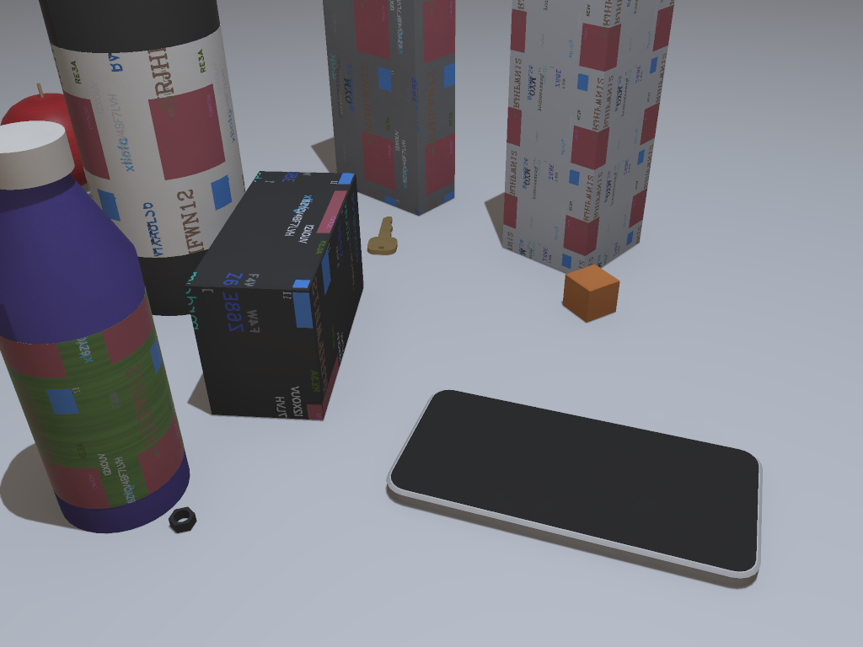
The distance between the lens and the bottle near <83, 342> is 29.8 centimetres.
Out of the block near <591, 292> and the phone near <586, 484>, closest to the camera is the phone.
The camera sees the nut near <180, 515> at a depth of 35.5 centimetres.
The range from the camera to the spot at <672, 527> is 33.8 centimetres.
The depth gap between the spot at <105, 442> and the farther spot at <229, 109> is 13.8 centimetres.
